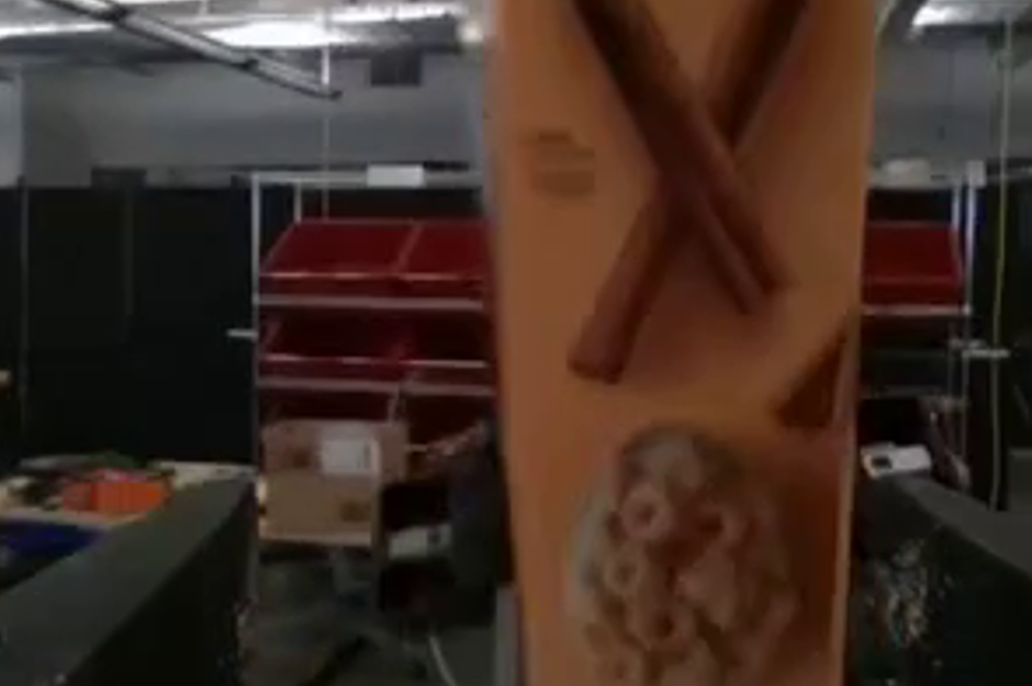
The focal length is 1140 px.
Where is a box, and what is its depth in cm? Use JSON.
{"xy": [330, 456], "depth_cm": 297.4}
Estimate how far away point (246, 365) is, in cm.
468.3
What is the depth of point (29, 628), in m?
0.073
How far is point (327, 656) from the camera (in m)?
3.930
